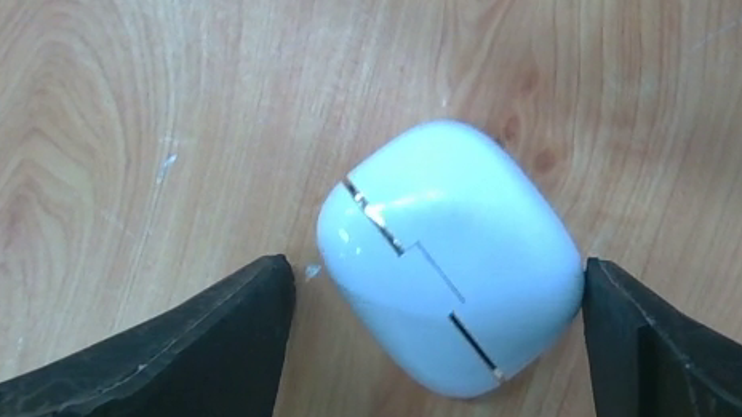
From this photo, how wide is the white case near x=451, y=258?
The white case near x=451, y=258: about 4.4 centimetres.
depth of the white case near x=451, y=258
It's 13.1 centimetres away.
